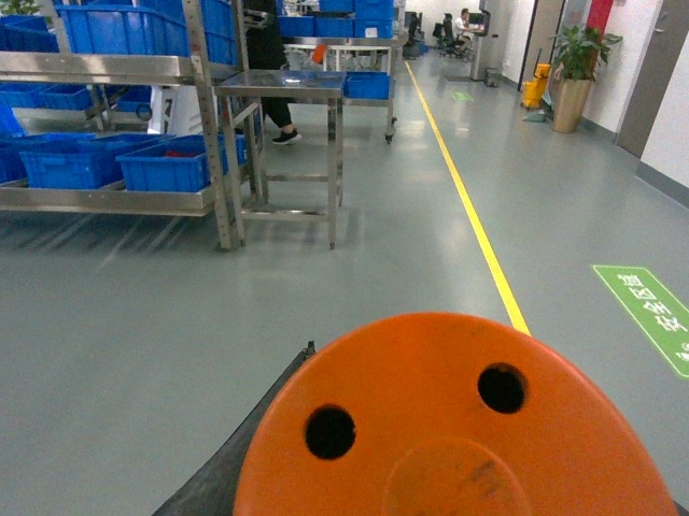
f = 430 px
1. Which is closer to the camera if you compare pixel (x=402, y=457) and pixel (x=99, y=72)? Tell me briefly.
Pixel (x=402, y=457) sits closer.
2. Based on this photo, what's the distance between pixel (x=564, y=484) and pixel (x=391, y=342)? Tell me briefly.
35 millimeters
3. what depth is pixel (x=564, y=484) at
Tell me briefly.
Roughly 67 millimeters.
4. Please report the distance between the lens and pixel (x=289, y=424). Tell me briefly.
About 75 millimeters from the camera.
5. Please report the distance between the lens and pixel (x=617, y=287). Tell me briefly.
I'd estimate 2029 millimeters.
